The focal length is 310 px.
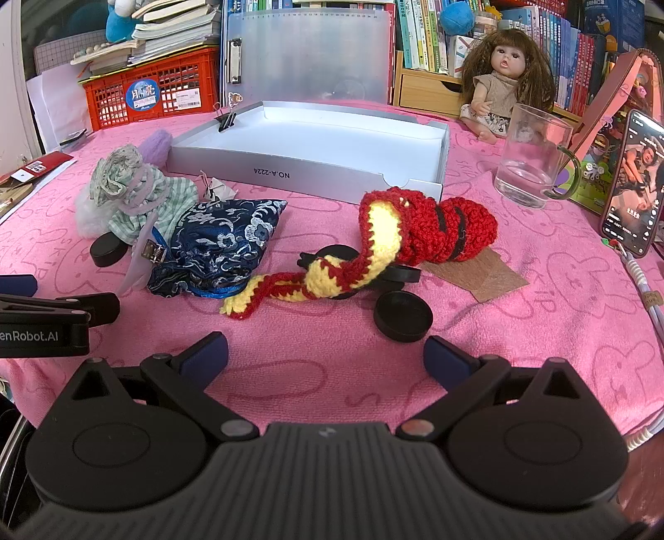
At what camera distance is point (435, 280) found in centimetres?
19.6

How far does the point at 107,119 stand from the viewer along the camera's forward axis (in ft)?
1.870

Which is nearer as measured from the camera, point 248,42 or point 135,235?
point 135,235

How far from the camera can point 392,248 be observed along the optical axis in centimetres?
14.8

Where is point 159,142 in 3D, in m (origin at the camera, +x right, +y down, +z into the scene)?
(-0.179, -0.130, 0.276)

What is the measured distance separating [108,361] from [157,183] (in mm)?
127

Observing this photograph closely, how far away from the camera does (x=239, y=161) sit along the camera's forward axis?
10.69 inches

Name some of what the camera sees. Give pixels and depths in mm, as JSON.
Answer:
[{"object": "flat round black plastic lid", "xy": [402, 315], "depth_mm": 165}, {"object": "shallow white cardboard tray", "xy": [290, 175], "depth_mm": 263}, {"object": "red-and-yellow crocheted snake", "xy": [399, 236], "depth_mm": 151}]

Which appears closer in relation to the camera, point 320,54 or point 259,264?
point 259,264

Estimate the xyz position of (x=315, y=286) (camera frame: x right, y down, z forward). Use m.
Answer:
(-0.006, 0.011, 0.159)

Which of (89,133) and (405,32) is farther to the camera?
(89,133)

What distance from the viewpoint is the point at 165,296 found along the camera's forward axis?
0.580ft

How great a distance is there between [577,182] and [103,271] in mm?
426

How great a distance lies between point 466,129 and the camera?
488mm

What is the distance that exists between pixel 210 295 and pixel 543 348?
0.675 ft

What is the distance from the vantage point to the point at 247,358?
0.495 feet

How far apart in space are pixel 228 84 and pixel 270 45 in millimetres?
118

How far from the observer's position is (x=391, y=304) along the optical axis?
6.74 inches
